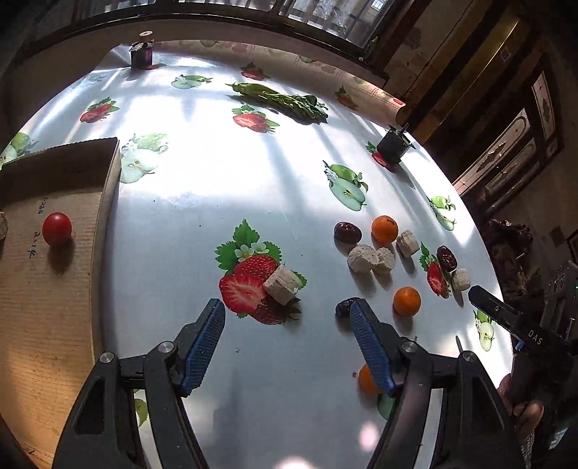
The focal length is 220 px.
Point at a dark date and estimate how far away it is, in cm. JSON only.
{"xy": [344, 307], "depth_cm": 17.6}
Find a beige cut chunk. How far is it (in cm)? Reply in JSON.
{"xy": [281, 289], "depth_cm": 16.1}
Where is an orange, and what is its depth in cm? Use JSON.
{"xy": [406, 300], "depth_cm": 20.0}
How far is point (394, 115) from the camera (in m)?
0.571
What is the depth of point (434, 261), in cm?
28.9
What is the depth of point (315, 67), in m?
0.454
